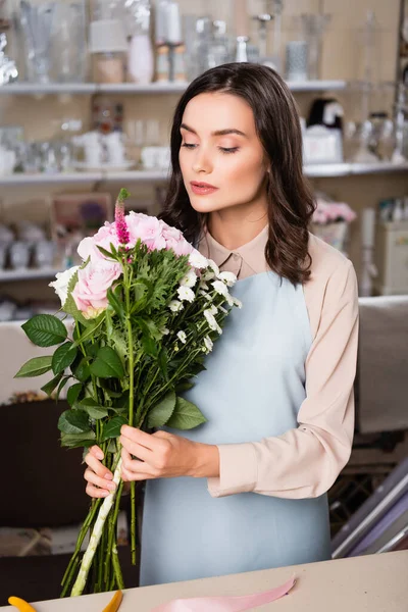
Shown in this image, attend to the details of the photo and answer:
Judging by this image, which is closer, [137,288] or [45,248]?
[137,288]

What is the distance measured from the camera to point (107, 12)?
378cm

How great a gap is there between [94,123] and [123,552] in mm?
2661

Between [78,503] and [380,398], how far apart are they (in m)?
0.97

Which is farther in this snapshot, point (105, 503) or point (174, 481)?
point (174, 481)

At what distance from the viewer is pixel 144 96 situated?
4117 mm

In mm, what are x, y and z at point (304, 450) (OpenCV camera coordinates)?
(143, 206, 1111)

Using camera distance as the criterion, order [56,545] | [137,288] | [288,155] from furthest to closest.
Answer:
[56,545] → [288,155] → [137,288]

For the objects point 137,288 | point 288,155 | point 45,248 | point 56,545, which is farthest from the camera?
point 45,248

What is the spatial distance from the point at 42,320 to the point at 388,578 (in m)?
0.58

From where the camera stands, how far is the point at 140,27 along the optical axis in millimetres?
3812

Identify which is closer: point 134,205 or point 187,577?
point 187,577

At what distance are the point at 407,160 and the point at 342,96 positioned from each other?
0.53 meters

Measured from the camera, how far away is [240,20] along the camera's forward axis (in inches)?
152

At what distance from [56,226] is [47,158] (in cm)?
39

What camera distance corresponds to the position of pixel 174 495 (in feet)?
4.20

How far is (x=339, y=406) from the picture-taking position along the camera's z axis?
3.76ft

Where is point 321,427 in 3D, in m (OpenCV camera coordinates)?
(0.17, 0.18, 1.14)

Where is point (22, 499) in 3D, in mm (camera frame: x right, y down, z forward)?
(-437, 467, 1882)

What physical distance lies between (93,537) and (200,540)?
28cm

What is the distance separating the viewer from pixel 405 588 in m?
1.04

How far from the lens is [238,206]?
1.25 metres

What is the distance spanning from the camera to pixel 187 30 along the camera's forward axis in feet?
12.7
